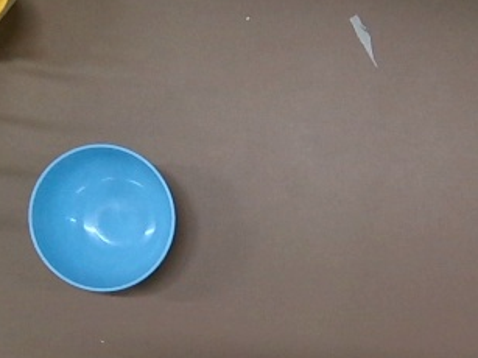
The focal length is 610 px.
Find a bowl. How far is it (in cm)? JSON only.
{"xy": [100, 201], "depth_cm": 58.3}
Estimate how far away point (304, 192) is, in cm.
59.9
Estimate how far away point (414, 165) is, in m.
0.60
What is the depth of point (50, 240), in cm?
56.0
